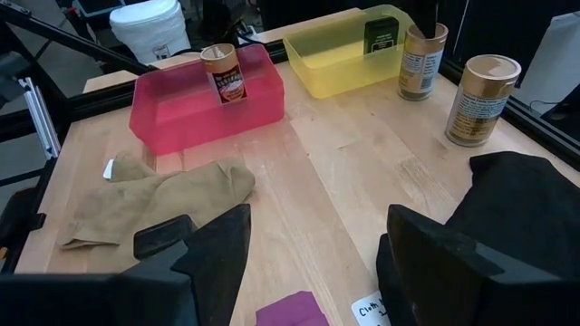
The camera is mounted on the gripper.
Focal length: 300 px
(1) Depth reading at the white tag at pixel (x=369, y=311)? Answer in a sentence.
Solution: From where the picture was taken, the white tag at pixel (x=369, y=311) is about 11 in away.
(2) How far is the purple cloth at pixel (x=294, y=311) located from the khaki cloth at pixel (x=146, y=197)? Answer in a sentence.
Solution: The khaki cloth at pixel (x=146, y=197) lies at a distance from the purple cloth at pixel (x=294, y=311) of about 10 in.
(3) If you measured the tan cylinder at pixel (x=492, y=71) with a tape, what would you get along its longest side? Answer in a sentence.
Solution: In the real world, the longest dimension of the tan cylinder at pixel (x=492, y=71) is about 5 in.
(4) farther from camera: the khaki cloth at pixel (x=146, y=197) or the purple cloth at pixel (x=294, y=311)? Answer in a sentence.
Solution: Comparing the purple cloth at pixel (x=294, y=311) and the khaki cloth at pixel (x=146, y=197), the more distant object is the khaki cloth.
